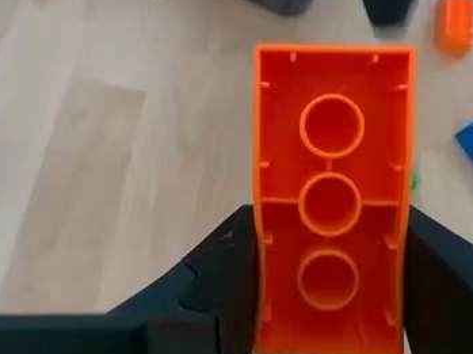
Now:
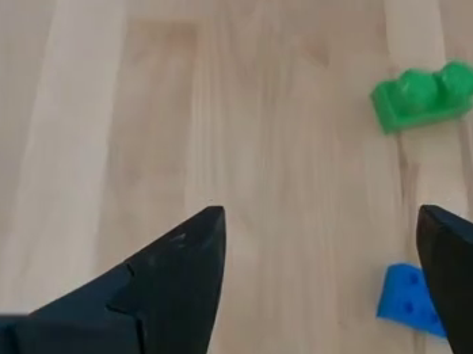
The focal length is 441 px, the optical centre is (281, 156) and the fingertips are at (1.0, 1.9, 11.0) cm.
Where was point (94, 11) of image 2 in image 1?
[38, 65]
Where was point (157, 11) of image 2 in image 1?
[104, 74]
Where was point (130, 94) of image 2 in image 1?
[62, 153]
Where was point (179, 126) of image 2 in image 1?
[109, 194]
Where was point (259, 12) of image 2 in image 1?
[208, 90]
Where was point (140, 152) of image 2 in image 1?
[62, 217]
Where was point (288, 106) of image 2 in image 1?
[226, 187]
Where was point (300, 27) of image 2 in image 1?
[247, 109]
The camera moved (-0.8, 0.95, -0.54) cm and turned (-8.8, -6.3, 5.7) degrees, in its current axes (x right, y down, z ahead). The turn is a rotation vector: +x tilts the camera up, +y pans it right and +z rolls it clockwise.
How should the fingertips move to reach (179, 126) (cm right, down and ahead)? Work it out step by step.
Match in image 1: (109, 194)
Lens distortion: small
Corrected for the turn = (109, 194) rotated by (8.8, 6.3, -5.7) degrees = (164, 140)
Shift in x = 164 - 179 = -15 px
Pixels from centre = 164 - 281 = -117 px
Depth = (focal length * move right - pixels from centre * move ahead) / shift = (441 * (-0.8) - (-117) * (-0.54)) / (-15) = (-352.8 - 63.18) / (-15) = -415.98 / (-15) = 27.7 cm
Right of the camera = (x - centre x) * depth / focal length = (179 - 281) * 27.7 / 441 = -6.4 cm
Down from the camera = (y - centre y) * depth / focal length = (126 - 156) * 27.7 / 441 = -1.9 cm
Offset = (right, down, depth) - fingertips = (-6.4, -1.9, 27.7) - (1.0, 1.9, 11.0) = (-7.4, -3.8, 16.7) cm
If I closed now, would that point be between the fingertips? no
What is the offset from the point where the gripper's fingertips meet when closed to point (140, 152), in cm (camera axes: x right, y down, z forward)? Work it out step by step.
Match in image 1: (62, 217)
Lens distortion: small, but the shift is too small to rely on once the turn is undone
Estimated depth ~ 26.8 cm
Right of the camera = (x - centre x) * depth / focal length = (140 - 281) * 26.8 / 441 = -8.6 cm
Down from the camera = (y - centre y) * depth / focal length = (152 - 156) * 26.8 / 441 = -0.2 cm
Offset = (right, down, depth) - fingertips = (-8.6, -0.2, 26.8) - (1.0, 1.9, 11.0) = (-9.6, -2.1, 15.8) cm
If I closed now, would that point be between the fingertips? no
